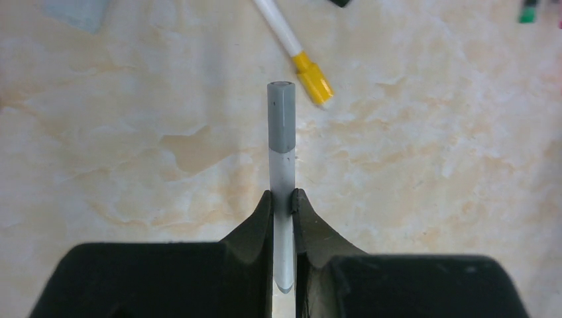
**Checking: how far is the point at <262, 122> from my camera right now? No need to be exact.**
~0.19 meters

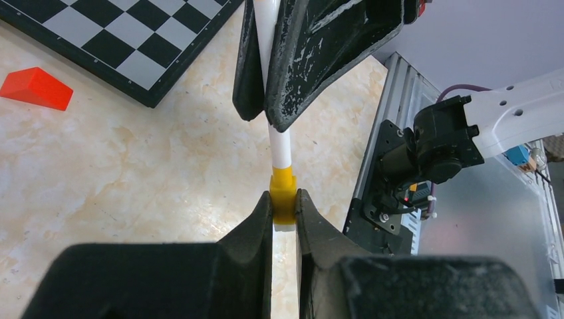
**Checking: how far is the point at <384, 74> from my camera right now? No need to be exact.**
~0.58 meters

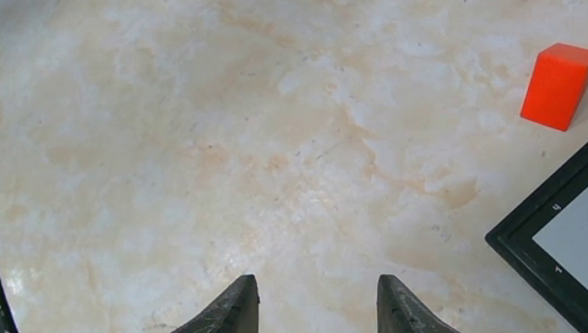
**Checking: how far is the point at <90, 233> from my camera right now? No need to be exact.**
~0.37 meters

